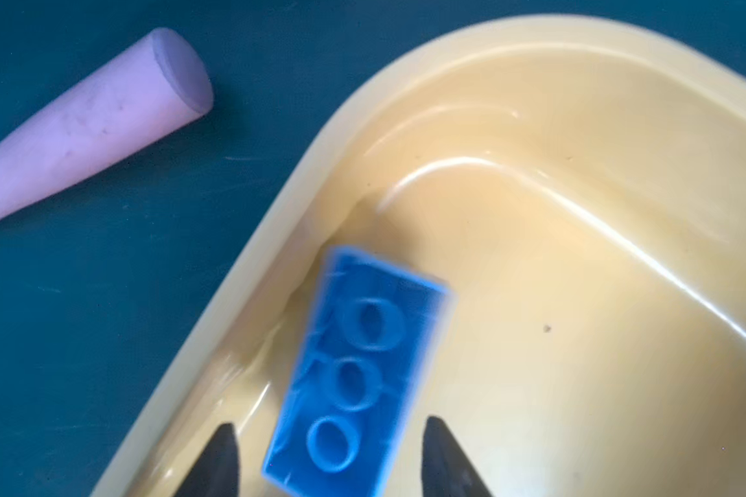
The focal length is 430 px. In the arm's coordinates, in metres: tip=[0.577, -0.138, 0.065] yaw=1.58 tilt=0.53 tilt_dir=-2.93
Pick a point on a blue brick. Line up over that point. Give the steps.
Blue brick: at (353, 381)
Where the gripper would land: (333, 402)
Gap right in the image ≈ 0.005 m
Gap up in the image ≈ 0.005 m
Image right, in the arm's axes = (cos(yaw), sin(yaw)) = (cos(1.58), sin(1.58)) = (-0.009, 1.000)
Image up, in the arm's axes = (-sin(yaw), cos(yaw)) = (-1.000, -0.009)
Move = gap right × image right + gap up × image up = 0.005 × (-0.009, 1.000) + 0.005 × (-1.000, -0.009) = (-0.005, 0.005) m
Target = tip + move = (0.577, -0.138) + (-0.005, 0.005) = (0.572, -0.133) m
Distance to move = √((-0.005)² + 0.005²) = 0.007 m
Lined up before moving (within 0.02 m)? 0.007 < 0.02, so yes
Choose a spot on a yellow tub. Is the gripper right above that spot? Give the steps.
Yellow tub: at (588, 65)
Where the gripper would land: (333, 402)
Gap right in the image ≈ 0.053 m
Gap up in the image ≈ 0.073 m
Image right, in the arm's axes = (cos(yaw), sin(yaw)) = (cos(1.58), sin(1.58)) = (-0.009, 1.000)
Image up, in the arm's axes = (-sin(yaw), cos(yaw)) = (-1.000, -0.009)
Move = gap right × image right + gap up × image up = 0.053 × (-0.009, 1.000) + 0.073 × (-1.000, -0.009) = (-0.073, 0.052) m
Target = tip + move = (0.577, -0.138) + (-0.073, 0.052) = (0.504, -0.086) m
Distance to move = √((-0.073)² + 0.052²) = 0.090 m
Lined up (within 0.02 m)? 0.090 ≥ 0.02, so no
